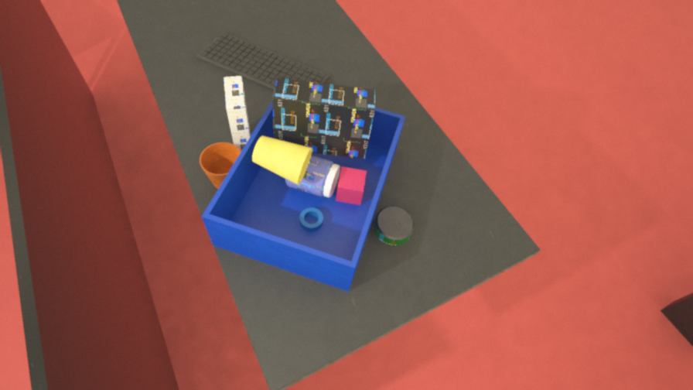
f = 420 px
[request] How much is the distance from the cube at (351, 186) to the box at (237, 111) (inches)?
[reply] 11.3 in.
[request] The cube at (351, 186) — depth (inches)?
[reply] 36.0 in.
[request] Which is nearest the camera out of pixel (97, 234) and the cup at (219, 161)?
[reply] The cup at (219, 161).
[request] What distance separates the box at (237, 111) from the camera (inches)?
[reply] 33.6 in.
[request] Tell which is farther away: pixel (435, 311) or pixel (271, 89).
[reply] Pixel (435, 311).
